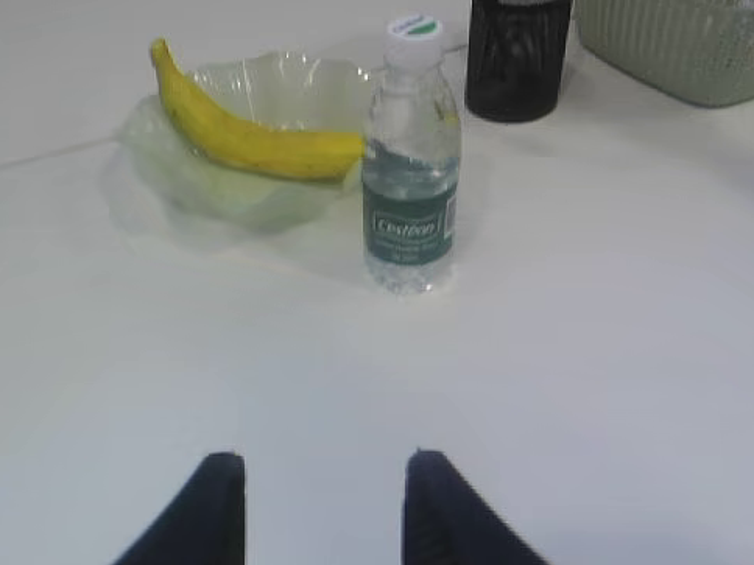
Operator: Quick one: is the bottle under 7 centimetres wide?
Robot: Yes.
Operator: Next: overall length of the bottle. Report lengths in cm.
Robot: 17.6 centimetres.
